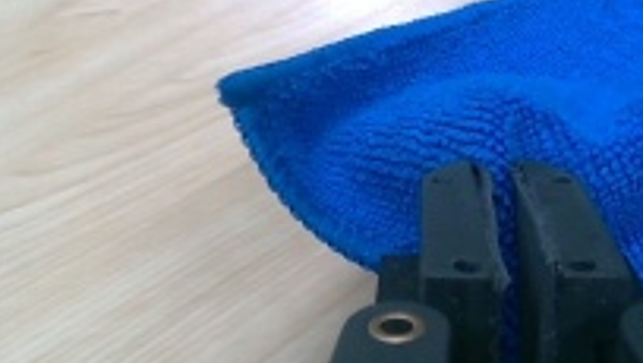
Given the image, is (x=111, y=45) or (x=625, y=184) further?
(x=111, y=45)

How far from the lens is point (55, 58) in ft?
0.826

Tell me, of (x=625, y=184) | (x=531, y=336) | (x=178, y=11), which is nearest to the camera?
(x=531, y=336)

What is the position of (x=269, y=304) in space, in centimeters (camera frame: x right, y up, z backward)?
(-1.2, -3.0, -17.3)

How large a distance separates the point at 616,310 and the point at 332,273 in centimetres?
10.8

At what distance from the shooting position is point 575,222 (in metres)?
0.083

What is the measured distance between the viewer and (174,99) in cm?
22.6

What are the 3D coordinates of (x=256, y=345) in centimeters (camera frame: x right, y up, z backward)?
(-1.5, -3.9, -16.7)

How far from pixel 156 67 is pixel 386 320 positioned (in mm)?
184

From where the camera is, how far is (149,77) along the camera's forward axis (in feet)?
0.774

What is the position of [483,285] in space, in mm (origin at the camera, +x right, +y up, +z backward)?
(18, -12, -76)

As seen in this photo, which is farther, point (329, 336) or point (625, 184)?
point (329, 336)

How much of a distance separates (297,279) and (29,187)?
3.57 inches

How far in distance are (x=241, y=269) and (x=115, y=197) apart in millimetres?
48

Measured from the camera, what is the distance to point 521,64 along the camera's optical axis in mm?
153

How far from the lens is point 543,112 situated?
4.57 inches

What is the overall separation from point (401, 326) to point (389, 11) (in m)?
0.178

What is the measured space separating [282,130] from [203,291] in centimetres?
5.8

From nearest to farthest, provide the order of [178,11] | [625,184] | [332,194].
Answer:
[625,184], [332,194], [178,11]

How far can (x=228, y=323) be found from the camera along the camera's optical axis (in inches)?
6.80

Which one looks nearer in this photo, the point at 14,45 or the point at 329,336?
the point at 329,336

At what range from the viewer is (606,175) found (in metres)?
0.106

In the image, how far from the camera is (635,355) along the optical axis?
0.204ft
